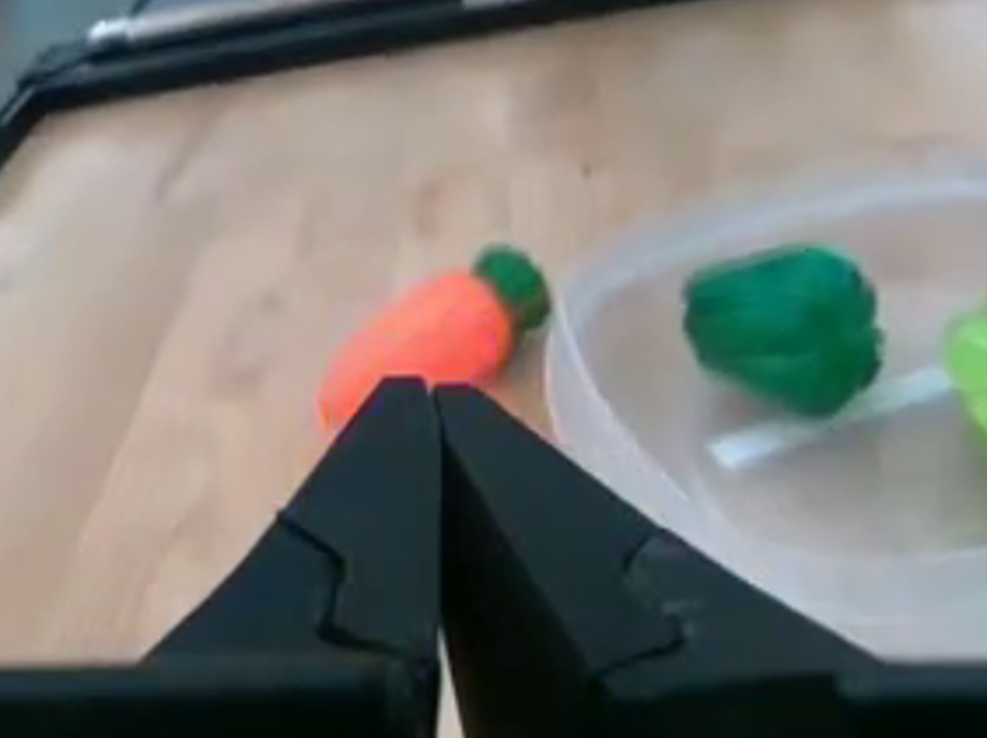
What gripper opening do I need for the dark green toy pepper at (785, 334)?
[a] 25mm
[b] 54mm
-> [b]
